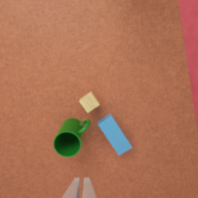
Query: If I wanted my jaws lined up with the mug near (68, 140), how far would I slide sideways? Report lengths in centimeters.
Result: Close to 6.6 centimeters left.
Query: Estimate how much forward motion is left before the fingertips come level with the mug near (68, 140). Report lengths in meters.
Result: I'd say 0.299 meters.
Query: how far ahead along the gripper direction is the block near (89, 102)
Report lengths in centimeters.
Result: Close to 27.6 centimeters.
